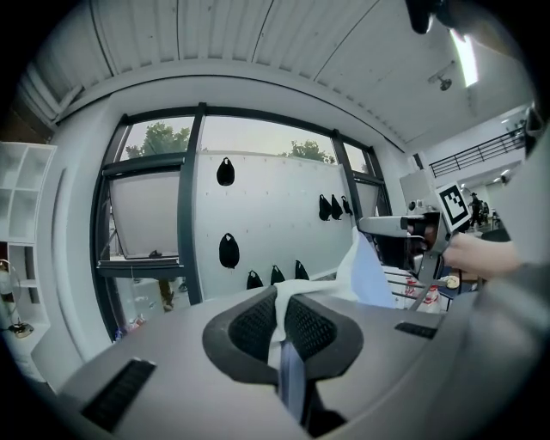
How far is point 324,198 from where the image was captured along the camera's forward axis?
1.270 m

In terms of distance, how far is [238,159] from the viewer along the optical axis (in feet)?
3.453

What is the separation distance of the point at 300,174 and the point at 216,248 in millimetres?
1013

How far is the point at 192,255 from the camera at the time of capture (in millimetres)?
774

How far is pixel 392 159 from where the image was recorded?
59.73 inches

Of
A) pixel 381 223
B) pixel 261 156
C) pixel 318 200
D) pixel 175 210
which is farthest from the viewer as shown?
pixel 318 200

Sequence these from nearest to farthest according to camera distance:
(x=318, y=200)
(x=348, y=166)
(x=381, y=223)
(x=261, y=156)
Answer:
(x=381, y=223)
(x=261, y=156)
(x=318, y=200)
(x=348, y=166)

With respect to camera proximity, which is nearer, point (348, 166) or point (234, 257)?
point (234, 257)

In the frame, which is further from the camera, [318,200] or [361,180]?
[361,180]

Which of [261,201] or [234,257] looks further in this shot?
[261,201]

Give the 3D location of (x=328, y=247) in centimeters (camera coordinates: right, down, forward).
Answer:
(51.8, 25.7, 123.8)

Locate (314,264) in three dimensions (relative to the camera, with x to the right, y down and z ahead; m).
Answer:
(0.346, 0.392, 1.157)

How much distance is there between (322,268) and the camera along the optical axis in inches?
46.52

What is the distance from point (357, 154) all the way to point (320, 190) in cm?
123.4

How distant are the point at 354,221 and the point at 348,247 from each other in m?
0.307

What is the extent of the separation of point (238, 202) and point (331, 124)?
1582mm

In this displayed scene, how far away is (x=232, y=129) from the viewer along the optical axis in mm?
1094

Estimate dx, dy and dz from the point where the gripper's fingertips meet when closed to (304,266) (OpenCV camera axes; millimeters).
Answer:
(241, 348, 1011)

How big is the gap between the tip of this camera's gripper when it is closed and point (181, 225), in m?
0.922

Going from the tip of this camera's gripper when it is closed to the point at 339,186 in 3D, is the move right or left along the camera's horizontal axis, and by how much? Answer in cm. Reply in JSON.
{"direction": "right", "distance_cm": 71.9}

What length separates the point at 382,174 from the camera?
1704mm

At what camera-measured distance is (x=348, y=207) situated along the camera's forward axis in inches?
53.66

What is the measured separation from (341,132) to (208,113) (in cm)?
172.5

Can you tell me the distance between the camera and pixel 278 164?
117.5cm

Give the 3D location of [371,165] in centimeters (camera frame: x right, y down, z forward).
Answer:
(161.6, -97.4, 182.9)

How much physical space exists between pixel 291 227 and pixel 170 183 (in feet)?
3.597

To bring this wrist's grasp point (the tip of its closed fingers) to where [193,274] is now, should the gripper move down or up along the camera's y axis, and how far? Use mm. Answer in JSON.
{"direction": "down", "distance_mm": 297}
